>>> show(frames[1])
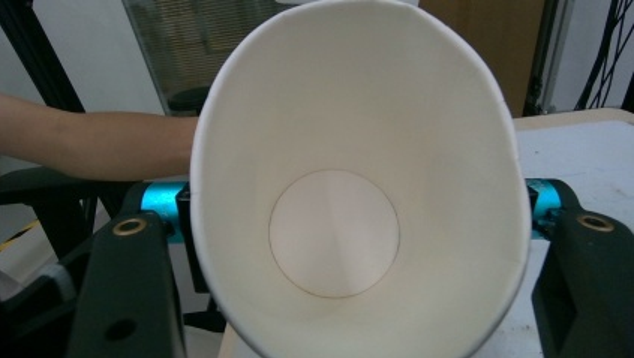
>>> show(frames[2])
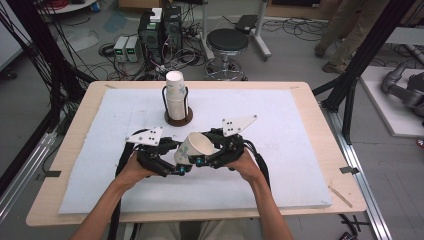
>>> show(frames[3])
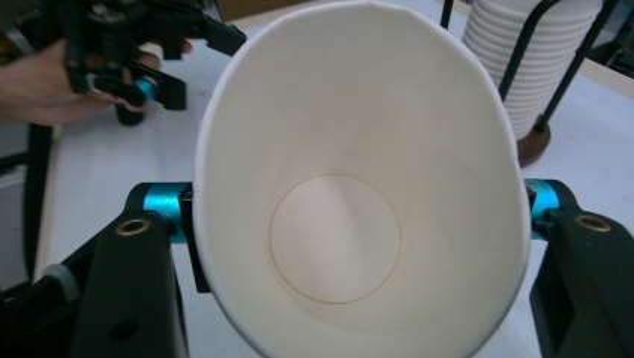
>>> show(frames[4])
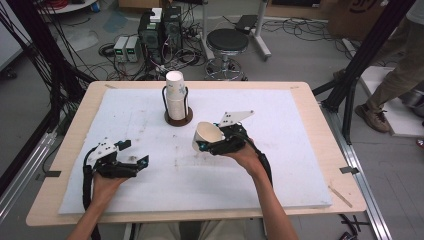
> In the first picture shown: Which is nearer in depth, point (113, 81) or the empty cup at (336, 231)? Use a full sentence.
Measured from the camera, the closer of point (113, 81) and the empty cup at (336, 231) is the empty cup at (336, 231).
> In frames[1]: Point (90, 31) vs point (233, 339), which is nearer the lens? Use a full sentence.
Comparing how far point (90, 31) and point (233, 339) are from the camera, the nearer is point (233, 339).
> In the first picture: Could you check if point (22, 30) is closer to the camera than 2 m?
yes
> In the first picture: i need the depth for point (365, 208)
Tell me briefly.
Measured from the camera, point (365, 208) is 0.116 m away.
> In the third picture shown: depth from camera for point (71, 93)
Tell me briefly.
Point (71, 93) is at a depth of 0.265 m.
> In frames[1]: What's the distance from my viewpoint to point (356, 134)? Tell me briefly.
Point (356, 134) appears at a camera distance of 0.105 m.
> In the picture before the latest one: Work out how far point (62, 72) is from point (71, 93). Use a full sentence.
The vector from point (62, 72) to point (71, 93) has a length of 0.020 m.
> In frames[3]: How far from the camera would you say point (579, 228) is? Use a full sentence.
By my estimate, point (579, 228) is 0.066 m from the camera.
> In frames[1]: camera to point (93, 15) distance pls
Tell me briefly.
The image puts point (93, 15) at a depth of 1.937 m.
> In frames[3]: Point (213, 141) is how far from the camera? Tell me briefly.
The camera is separated from point (213, 141) by 0.072 m.
